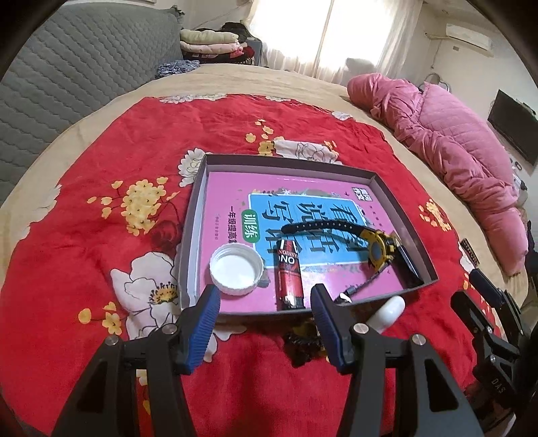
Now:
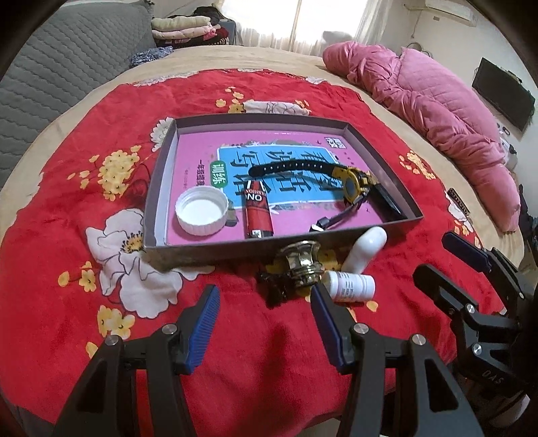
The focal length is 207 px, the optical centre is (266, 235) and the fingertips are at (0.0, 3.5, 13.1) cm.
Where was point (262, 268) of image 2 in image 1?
[290, 329]
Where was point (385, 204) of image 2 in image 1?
[405, 265]
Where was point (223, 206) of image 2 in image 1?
[256, 267]
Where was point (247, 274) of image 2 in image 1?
[276, 335]
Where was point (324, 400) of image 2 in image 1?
out of view
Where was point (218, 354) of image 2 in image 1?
[244, 406]
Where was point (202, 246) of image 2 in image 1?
[237, 312]
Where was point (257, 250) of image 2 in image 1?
[288, 318]
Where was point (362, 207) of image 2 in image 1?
[385, 269]
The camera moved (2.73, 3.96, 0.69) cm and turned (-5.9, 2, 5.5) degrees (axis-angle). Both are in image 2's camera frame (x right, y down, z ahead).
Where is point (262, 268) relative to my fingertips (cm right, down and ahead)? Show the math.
Match in image 1: (290, 329)
Lens distortion: too large to triangulate
Depth ≈ 18.6 cm
Right of the camera = (x - centre x) · depth / focal length = (262 - 266) · 18.6 / 207 = -0.4 cm
Down from the camera = (y - centre y) · depth / focal length = (268 - 235) · 18.6 / 207 = 3.0 cm
From the fingertips = (right, down, depth) - fingertips = (-0.4, 3.0, 18.6) - (0.0, 3.5, 13.1) = (-0.4, -0.5, 5.5) cm
Between the fingers? no
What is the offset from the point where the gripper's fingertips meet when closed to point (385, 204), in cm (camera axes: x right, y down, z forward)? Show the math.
Match in image 1: (405, 265)
Lens distortion: too large to triangulate
Depth ≈ 22.4 cm
Right of the camera ≈ 14.7 cm
Down from the camera ≈ -3.8 cm
From the fingertips = (right, down, depth) - fingertips = (14.7, -3.8, 22.4) - (0.0, 3.5, 13.1) = (14.7, -7.3, 9.3) cm
Between the fingers? no
